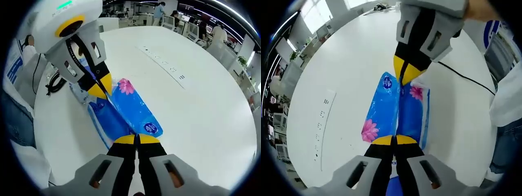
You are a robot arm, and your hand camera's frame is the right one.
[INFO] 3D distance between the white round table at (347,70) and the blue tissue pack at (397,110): 22.4 cm
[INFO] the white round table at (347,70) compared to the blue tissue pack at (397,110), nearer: the blue tissue pack
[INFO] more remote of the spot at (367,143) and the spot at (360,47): the spot at (360,47)
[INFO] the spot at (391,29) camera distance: 32.3 cm
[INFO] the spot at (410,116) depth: 14.1 cm
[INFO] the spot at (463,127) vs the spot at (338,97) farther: the spot at (338,97)
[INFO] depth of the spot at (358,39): 32.4 cm
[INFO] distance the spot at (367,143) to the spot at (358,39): 43.1 cm
